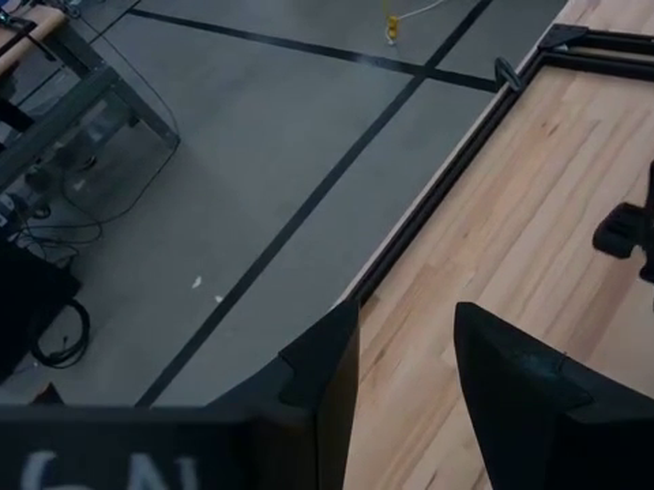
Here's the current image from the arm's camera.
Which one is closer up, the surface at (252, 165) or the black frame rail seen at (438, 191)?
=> the black frame rail seen at (438, 191)
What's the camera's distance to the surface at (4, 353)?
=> 7.5 ft
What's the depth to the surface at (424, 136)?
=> 6.6 ft
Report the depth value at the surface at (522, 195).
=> 2.0 ft
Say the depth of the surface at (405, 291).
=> 2.0 ft
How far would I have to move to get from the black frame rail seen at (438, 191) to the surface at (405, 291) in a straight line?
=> 0.5 ft
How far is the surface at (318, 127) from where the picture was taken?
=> 7.8 ft
